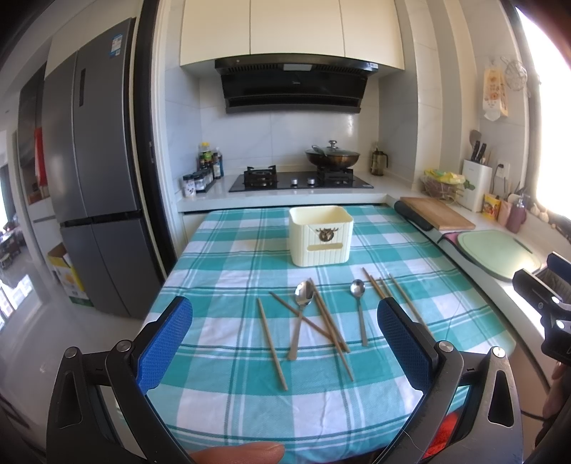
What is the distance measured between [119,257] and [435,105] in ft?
6.477

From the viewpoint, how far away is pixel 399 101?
1016mm

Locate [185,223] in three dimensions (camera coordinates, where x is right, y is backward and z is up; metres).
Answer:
(-0.481, -1.001, 0.061)

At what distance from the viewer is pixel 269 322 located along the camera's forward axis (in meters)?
0.417

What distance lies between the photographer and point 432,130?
91.9 cm

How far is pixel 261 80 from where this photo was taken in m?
1.041

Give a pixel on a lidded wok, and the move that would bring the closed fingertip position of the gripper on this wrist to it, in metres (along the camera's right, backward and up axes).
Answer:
(332, 157), offset (0.254, -0.946, 0.444)

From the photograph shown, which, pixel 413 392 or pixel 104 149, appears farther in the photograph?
pixel 104 149

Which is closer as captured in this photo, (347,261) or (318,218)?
(347,261)

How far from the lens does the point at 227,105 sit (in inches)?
45.88

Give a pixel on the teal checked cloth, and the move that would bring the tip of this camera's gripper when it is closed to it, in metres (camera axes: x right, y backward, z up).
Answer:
(232, 264), offset (-0.142, -0.472, -0.044)

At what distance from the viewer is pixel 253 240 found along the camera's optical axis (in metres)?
0.730

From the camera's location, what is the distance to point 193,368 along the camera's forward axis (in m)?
0.308

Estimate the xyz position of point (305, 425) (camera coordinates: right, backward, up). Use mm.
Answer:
(31, -224, -265)

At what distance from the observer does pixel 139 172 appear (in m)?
0.801

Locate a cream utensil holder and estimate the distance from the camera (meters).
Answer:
[320, 236], 0.544 meters

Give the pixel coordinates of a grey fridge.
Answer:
(93, 186)

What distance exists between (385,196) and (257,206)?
625 mm

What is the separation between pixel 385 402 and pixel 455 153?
1206 millimetres

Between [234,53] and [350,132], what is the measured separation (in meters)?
0.941

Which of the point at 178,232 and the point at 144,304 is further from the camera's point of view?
the point at 144,304
